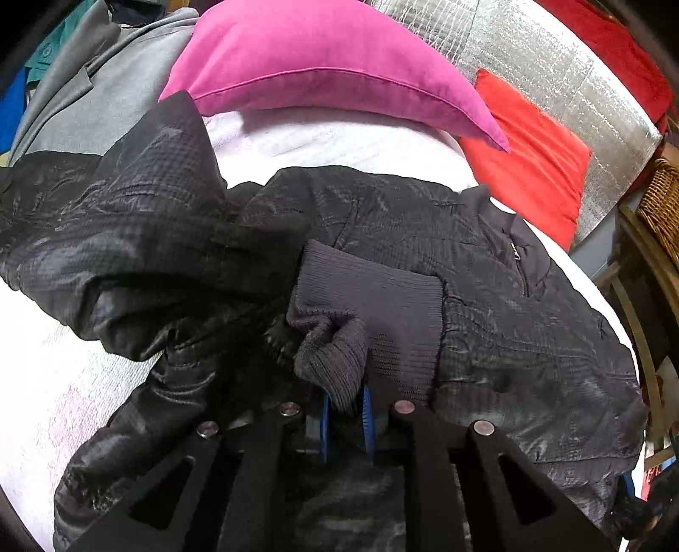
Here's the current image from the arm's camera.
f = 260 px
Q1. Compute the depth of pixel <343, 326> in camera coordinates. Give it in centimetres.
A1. around 11.7 centimetres

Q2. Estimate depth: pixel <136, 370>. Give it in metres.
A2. around 0.094 metres

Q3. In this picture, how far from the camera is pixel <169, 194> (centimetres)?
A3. around 9.6 centimetres

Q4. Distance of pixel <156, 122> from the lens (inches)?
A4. around 4.5 inches

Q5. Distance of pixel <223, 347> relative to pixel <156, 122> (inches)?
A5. around 6.1 inches

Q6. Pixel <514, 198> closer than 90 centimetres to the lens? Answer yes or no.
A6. yes

